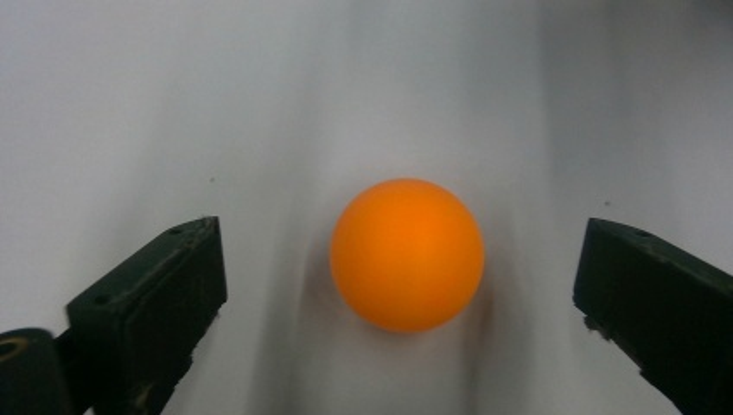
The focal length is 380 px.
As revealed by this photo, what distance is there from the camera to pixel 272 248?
122 mm

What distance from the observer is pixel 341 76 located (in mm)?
144

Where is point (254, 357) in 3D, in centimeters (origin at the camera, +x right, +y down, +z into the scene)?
(-3.3, 4.5, 11.1)

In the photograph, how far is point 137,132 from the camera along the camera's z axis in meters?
0.14

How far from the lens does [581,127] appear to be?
13.4cm

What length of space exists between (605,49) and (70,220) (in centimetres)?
20.7

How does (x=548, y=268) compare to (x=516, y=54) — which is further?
(x=516, y=54)

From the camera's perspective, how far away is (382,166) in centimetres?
13.1

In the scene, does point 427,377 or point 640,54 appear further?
point 640,54

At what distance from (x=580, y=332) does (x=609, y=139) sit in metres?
0.07

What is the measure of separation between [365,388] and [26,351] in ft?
0.27

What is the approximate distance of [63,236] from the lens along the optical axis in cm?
12.6

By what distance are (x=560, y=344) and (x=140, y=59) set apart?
18.3 cm

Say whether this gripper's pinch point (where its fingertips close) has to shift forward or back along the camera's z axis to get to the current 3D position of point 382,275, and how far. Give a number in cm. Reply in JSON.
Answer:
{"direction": "back", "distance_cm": 3.0}

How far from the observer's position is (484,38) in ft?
0.48

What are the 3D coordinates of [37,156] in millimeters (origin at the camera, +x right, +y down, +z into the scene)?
(-120, -18, 136)

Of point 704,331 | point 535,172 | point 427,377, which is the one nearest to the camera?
point 704,331

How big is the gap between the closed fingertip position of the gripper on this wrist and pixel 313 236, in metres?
0.03

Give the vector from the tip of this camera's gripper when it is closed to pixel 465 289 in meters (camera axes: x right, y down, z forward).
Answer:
(0.013, 0.013, -0.026)

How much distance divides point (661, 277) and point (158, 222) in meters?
0.14

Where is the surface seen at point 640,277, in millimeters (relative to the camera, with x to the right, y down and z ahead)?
(51, 13, 69)

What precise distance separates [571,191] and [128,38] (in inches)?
7.13

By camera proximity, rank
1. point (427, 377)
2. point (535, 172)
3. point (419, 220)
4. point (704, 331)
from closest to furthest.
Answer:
point (704, 331) → point (419, 220) → point (427, 377) → point (535, 172)

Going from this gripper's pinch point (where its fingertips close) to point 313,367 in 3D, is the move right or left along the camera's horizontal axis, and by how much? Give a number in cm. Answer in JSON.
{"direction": "left", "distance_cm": 2.6}

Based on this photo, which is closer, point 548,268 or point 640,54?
point 548,268

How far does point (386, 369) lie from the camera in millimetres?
109

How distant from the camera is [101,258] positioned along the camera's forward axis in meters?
0.12
